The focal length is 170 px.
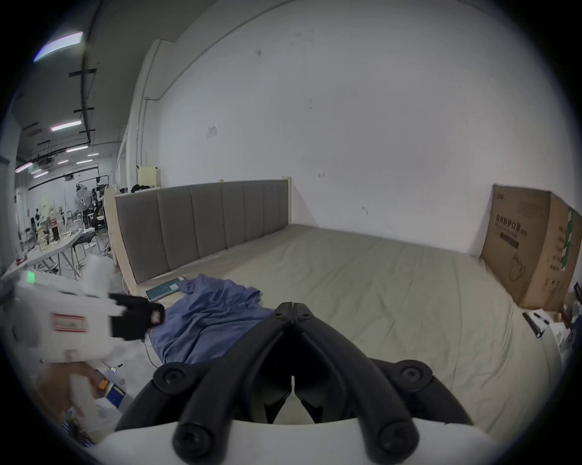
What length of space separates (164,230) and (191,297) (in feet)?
1.097

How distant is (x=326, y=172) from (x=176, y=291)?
1135mm

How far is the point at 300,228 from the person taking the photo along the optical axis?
126.3 cm

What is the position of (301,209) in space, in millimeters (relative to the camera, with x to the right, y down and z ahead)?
(82, -182, 1356)

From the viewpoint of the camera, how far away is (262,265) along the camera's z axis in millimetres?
707

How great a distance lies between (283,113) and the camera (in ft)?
3.957

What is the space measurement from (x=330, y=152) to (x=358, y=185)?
0.310 metres

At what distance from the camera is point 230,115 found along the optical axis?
1503 mm

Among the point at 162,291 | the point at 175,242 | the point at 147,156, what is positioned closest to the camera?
the point at 162,291

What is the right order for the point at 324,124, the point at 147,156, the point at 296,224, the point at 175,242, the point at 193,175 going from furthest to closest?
the point at 147,156
the point at 193,175
the point at 296,224
the point at 324,124
the point at 175,242

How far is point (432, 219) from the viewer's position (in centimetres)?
84.8

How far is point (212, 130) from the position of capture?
66.83 inches

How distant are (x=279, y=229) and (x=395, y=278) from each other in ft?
2.827

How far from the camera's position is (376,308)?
43.5 cm

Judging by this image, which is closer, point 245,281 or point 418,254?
point 245,281

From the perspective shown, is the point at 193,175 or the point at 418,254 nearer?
the point at 418,254

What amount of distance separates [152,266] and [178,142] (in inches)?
104.75

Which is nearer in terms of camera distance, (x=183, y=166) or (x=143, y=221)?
(x=143, y=221)

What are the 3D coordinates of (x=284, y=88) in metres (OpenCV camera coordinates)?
(-0.056, -1.229, 1.128)

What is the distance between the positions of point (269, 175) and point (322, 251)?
902 mm

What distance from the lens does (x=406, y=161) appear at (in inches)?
33.72

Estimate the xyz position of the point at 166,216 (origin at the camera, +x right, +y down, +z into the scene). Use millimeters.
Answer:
(-502, -68, 580)

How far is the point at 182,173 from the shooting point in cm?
230.5
